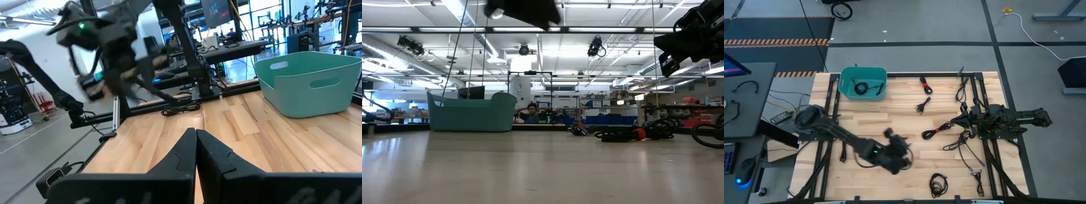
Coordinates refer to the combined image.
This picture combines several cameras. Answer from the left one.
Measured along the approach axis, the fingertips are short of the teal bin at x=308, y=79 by 11.5 inches.
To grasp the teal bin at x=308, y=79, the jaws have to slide right.
